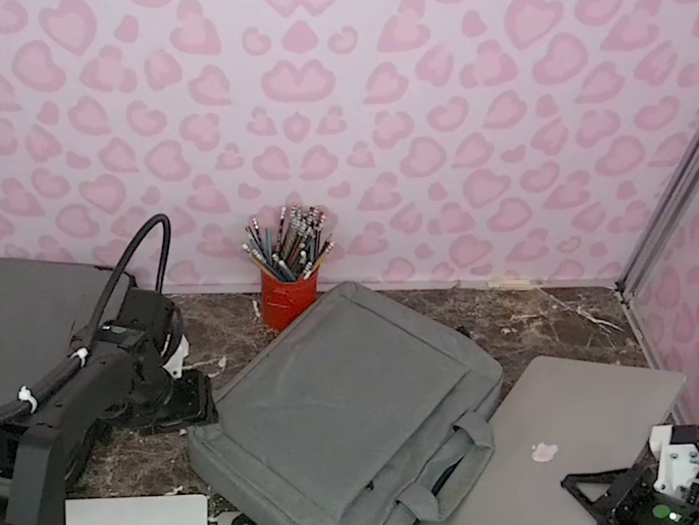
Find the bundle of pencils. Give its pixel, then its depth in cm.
(291, 252), 111.3 cm
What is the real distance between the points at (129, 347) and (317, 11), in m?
0.523
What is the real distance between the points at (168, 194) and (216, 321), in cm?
22.2
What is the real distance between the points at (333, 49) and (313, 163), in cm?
17.8
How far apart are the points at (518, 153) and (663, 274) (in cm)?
35.8
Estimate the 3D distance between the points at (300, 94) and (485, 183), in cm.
33.3
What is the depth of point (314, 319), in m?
1.108
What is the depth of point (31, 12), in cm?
91.2
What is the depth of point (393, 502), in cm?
89.9
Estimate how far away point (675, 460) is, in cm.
75.6
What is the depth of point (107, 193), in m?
1.122
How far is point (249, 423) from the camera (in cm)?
98.8
